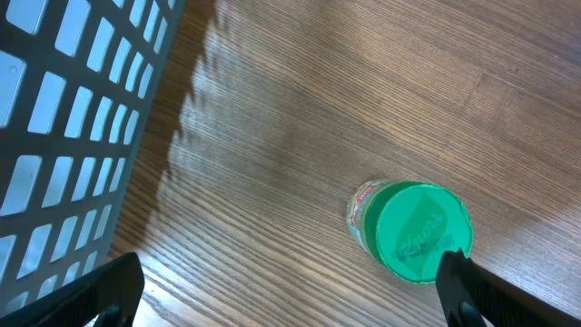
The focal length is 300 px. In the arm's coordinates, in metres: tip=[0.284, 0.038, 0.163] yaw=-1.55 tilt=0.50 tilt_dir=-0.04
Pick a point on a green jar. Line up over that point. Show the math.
Green jar: pixel (408, 219)
Going straight down, the gripper lands at: (283, 210)
Error right in the image: about 0.081 m
Error up in the image: about 0.003 m
Image right, in the arm's axes = (cos(yaw), sin(yaw)) = (cos(-1.55), sin(-1.55)) = (0.021, -1.000)
Image up, in the arm's axes = (-sin(yaw), cos(yaw)) = (1.000, 0.021)
Move = error right * image right + error up * image up = 0.081 * (0.021, -1.000) + 0.003 * (1.000, 0.021) = (0.005, -0.081) m
Target = tip + move = (0.284, 0.038) + (0.005, -0.081) = (0.289, -0.043) m
Distance to move = sqrt(0.005^2 + (-0.081)^2) = 0.081 m
Lined up before the move (within 0.02 m)? 0.081 >= 0.02, so no
